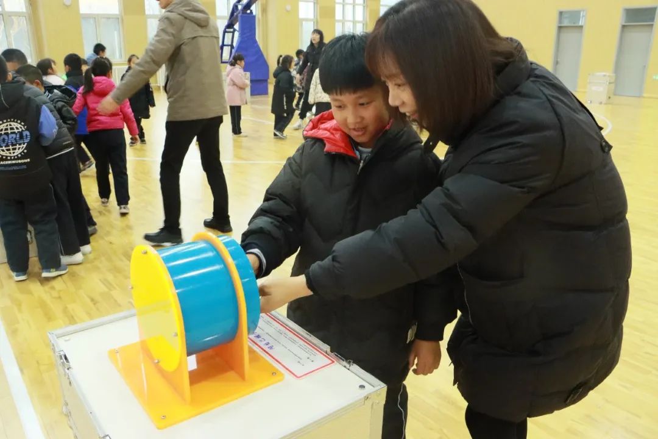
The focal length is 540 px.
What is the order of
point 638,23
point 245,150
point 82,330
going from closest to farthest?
point 82,330, point 245,150, point 638,23

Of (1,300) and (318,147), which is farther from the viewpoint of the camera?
(1,300)

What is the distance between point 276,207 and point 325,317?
0.94 ft

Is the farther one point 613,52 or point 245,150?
point 613,52

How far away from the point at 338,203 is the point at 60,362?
0.65 metres

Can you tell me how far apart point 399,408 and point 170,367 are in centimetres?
68

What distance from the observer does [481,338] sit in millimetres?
1159

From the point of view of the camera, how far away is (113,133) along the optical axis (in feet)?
13.8

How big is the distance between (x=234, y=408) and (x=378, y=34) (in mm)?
679

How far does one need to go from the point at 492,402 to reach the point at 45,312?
2404mm

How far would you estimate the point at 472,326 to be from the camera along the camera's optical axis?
1.21 metres

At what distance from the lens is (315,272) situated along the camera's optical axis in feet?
3.23

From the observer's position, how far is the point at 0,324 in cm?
265

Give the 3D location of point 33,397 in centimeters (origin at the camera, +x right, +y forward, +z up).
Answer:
(-115, 210, -69)

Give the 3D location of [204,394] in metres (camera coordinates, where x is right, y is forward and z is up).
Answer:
(-0.21, 0.91, -0.29)

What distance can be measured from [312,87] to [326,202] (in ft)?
18.7

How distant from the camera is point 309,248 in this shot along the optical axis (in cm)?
129

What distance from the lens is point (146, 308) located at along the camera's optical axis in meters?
0.93

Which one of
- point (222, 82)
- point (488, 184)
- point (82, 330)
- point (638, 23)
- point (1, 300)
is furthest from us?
point (638, 23)

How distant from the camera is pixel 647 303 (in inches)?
115

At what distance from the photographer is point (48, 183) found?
3.05 metres

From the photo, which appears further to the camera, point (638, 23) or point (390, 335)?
point (638, 23)

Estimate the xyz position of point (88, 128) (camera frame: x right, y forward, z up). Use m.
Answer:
(-1.85, 4.16, 0.70)
